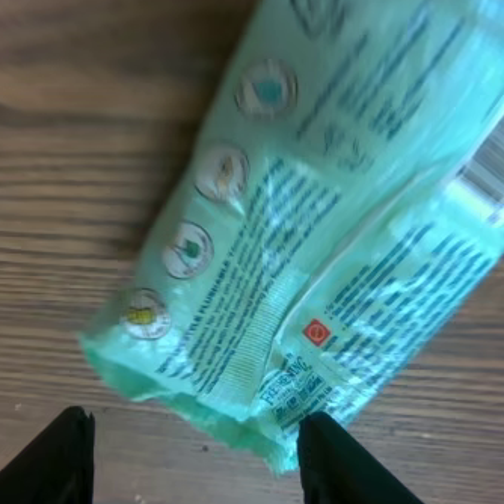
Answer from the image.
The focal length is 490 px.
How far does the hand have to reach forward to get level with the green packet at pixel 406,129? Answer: That'd be 18mm.
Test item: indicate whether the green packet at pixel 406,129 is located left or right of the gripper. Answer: My answer: right.
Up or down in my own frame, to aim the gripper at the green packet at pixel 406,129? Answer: You'd move up.
